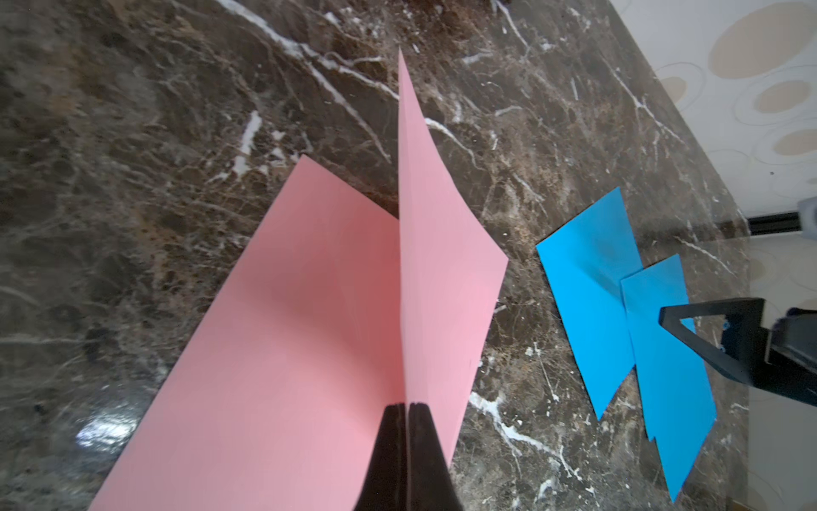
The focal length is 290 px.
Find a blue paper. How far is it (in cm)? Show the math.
Position in the image: (673, 380)
Edges: (645, 269), (692, 465)
Size in pixels = √((692 - 645)² + (465 - 269)²) = 202 px
True size ≈ 27.1 cm
Depth = focal length × true size / size in pixels = 290 × 27.1 / 202 = 38.9 cm
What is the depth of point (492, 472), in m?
0.23
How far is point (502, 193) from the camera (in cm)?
26.9
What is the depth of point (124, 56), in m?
0.15
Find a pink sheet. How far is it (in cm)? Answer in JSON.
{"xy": [256, 432], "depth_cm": 15.8}
